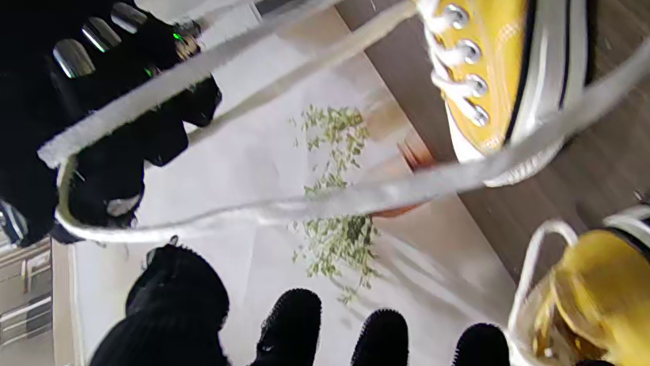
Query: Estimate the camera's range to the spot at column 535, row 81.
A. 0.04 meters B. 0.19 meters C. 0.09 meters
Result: B
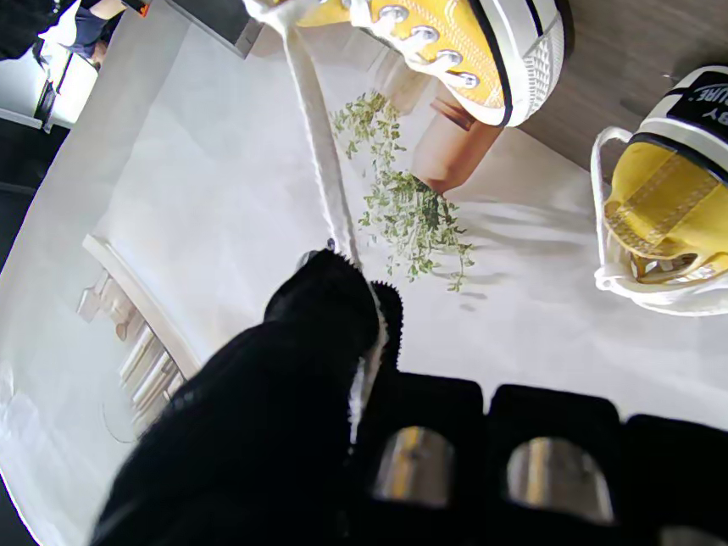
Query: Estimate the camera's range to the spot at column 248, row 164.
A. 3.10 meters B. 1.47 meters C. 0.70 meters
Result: C
